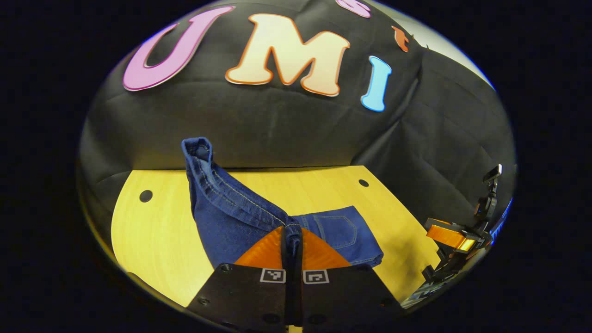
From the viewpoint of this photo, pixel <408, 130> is 58 centimetres away.
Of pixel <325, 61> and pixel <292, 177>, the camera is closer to pixel <325, 61>.
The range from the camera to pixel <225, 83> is 26 centimetres.
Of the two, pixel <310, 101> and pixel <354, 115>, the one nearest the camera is pixel <310, 101>.
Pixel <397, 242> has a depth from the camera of 37 centimetres.
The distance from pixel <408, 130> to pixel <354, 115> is 37 centimetres.
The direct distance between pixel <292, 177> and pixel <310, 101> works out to 31 centimetres.
